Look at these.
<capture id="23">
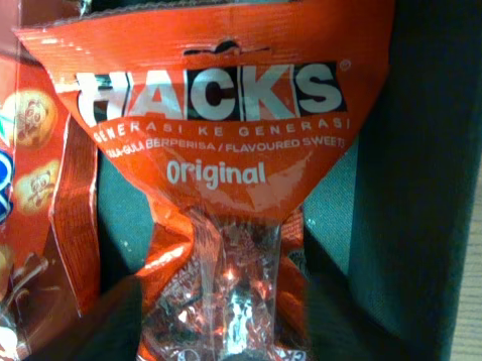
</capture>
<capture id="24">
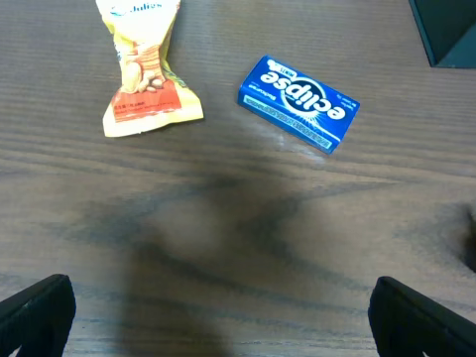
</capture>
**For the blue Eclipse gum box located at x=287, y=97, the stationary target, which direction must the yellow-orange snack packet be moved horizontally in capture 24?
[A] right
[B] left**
[A]

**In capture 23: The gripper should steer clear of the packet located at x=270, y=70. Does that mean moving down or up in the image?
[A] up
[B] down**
[B]

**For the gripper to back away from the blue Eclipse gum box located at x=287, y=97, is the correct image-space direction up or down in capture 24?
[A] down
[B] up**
[A]

